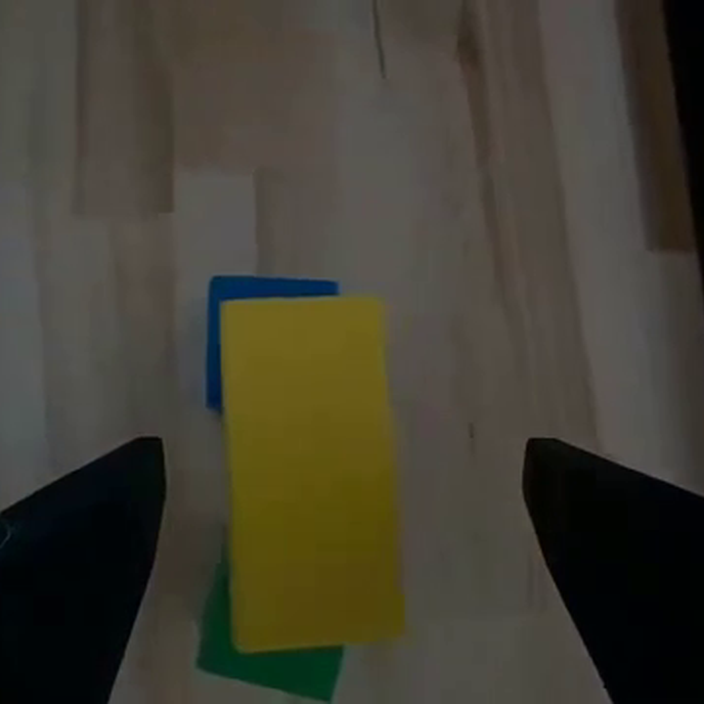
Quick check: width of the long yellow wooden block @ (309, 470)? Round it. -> Around 3 cm
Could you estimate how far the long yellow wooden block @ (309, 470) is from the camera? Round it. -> Around 11 cm
